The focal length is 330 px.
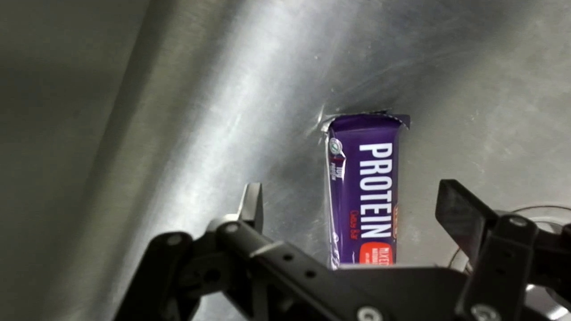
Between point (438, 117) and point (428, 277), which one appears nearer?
point (428, 277)

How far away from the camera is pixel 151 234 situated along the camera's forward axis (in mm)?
202

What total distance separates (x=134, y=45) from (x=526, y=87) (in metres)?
0.207

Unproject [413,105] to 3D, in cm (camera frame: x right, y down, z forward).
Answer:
(7.1, -2.9, 18.5)

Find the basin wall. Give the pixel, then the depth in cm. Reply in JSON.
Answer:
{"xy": [134, 134], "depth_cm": 17.0}

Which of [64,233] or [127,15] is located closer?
[127,15]

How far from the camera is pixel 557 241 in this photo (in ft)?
0.358

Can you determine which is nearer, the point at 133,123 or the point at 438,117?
the point at 133,123

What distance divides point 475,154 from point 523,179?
0.120ft

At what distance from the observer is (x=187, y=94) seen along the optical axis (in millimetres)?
176

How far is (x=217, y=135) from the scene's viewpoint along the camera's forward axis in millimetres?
186

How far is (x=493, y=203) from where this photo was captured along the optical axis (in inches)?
8.12

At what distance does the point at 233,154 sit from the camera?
0.190 m

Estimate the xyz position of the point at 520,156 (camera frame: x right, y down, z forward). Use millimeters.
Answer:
(140, 0, 196)

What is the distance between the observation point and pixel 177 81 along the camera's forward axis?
0.560ft

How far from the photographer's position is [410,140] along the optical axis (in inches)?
7.52

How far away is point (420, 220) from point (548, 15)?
132mm

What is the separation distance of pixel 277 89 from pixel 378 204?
0.085 meters
